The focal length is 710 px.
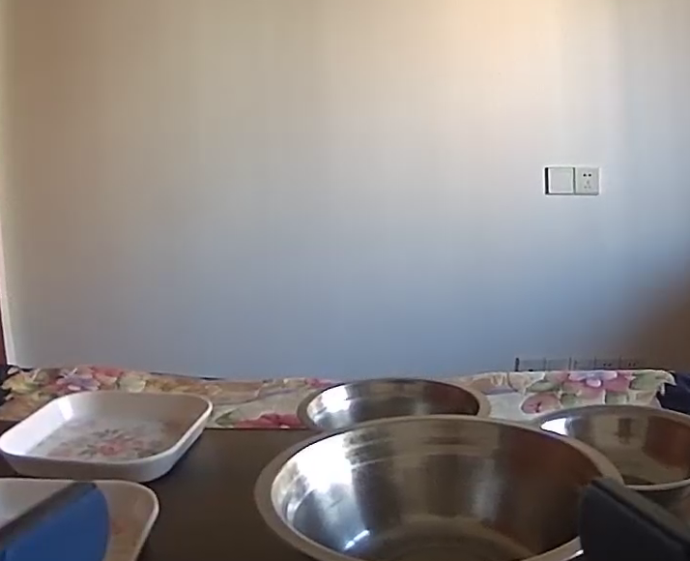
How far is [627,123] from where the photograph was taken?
210.2 cm

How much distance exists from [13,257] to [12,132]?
447 millimetres

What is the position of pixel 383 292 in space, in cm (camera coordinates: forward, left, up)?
(226.1, -12.0, -3.8)

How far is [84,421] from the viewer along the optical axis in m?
0.577

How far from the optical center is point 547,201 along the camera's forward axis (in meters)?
2.167

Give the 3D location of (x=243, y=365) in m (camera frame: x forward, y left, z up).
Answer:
(2.339, 0.336, -0.277)

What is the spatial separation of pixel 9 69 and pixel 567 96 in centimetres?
190.7

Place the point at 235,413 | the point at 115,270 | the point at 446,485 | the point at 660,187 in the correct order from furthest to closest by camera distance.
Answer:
the point at 115,270, the point at 660,187, the point at 235,413, the point at 446,485

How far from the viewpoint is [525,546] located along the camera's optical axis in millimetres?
357

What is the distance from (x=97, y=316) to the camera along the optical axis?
237.3 centimetres

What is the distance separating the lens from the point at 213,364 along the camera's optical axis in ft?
7.714

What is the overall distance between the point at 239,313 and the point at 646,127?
1443 millimetres

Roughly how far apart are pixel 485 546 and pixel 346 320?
6.287ft

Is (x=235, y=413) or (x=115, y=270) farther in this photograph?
(x=115, y=270)

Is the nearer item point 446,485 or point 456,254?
point 446,485

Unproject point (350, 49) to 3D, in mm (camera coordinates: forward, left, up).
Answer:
(2169, -16, 723)

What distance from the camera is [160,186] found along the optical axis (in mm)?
2289

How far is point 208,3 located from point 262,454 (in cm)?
200.5

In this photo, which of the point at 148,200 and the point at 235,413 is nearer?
the point at 235,413

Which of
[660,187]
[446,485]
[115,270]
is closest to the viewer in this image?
[446,485]

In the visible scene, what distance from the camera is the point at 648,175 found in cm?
211.5

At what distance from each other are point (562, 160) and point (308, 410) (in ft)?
6.093

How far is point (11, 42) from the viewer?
2.274 meters
